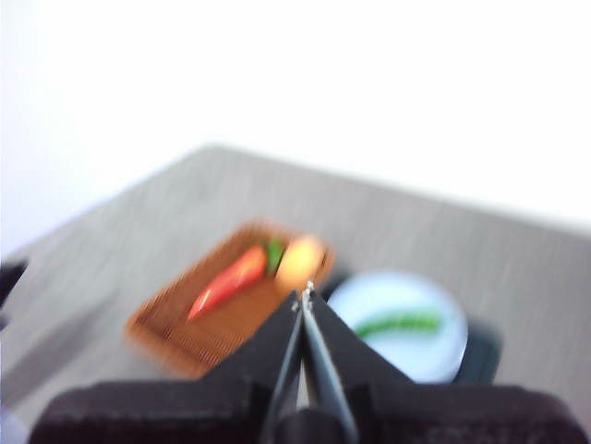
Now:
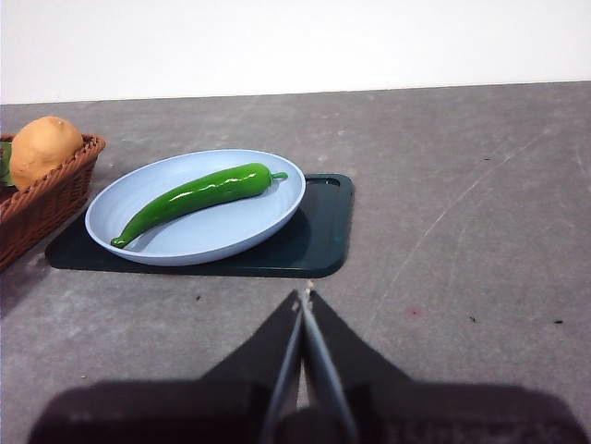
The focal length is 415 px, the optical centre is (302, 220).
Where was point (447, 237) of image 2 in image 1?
hidden
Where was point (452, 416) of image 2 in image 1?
on the gripper
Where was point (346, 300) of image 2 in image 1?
out of view
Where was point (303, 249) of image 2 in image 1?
hidden
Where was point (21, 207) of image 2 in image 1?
hidden
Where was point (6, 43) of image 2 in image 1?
[264, 111]
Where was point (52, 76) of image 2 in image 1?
[290, 140]
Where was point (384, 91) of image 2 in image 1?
[564, 220]
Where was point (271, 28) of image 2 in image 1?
[471, 148]
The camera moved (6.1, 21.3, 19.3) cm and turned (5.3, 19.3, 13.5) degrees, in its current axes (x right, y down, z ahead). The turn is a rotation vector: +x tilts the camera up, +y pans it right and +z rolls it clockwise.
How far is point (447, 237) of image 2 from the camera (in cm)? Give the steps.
Same point in image 1: hidden, so can't triangulate
Depth: about 34.9 cm
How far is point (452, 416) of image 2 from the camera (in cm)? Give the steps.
Same point in image 1: it moves with the camera, so can't triangulate
Depth: about 5.3 cm
